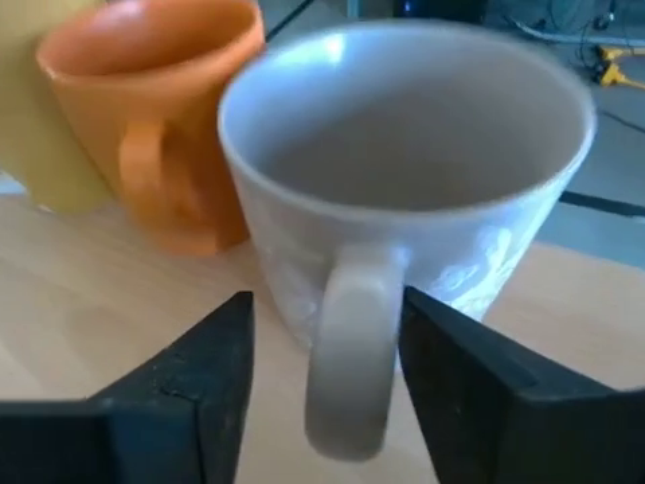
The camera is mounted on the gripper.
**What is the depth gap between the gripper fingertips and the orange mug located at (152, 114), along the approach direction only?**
0.050 meters

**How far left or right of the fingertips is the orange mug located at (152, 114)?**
0.051 meters to the left

